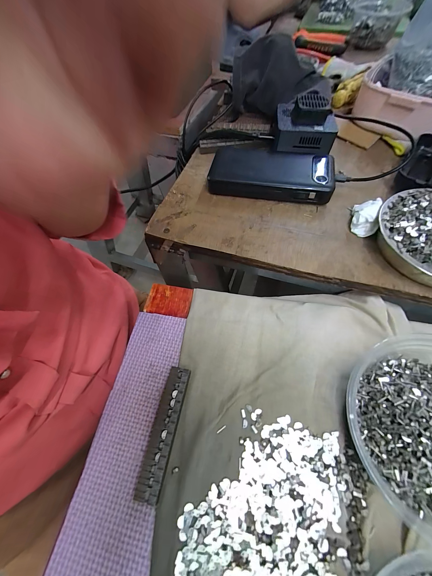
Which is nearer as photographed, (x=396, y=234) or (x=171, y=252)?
(x=396, y=234)

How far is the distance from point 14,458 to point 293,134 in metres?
0.483

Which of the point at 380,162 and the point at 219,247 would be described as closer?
the point at 219,247

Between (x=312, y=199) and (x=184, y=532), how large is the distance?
0.337 metres

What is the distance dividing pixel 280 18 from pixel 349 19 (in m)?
0.198

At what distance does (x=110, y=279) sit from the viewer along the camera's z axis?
356 millimetres

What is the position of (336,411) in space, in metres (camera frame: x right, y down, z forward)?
(0.106, 0.109, 0.199)

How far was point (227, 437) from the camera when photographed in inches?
7.52

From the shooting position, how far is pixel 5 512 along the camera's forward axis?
0.235 metres

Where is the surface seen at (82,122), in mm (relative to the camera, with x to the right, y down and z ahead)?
(-36, -45, 61)

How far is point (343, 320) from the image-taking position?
244 millimetres

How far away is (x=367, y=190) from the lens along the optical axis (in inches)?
11.46

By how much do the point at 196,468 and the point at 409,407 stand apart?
6.65 inches

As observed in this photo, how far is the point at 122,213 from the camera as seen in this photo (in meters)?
0.257

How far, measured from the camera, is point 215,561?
0.155 m

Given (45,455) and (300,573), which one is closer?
(300,573)

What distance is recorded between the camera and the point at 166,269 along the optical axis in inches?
13.13

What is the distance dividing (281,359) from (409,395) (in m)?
0.096

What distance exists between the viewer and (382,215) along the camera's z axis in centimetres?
23.5

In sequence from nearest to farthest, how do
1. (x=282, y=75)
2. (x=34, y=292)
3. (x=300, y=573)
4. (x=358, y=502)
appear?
(x=300, y=573) < (x=358, y=502) < (x=34, y=292) < (x=282, y=75)

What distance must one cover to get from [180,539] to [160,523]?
1.7cm

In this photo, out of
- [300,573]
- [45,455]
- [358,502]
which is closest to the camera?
[300,573]

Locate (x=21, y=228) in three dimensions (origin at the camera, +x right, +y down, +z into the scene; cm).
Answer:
(-15.9, -4.9, 18.4)
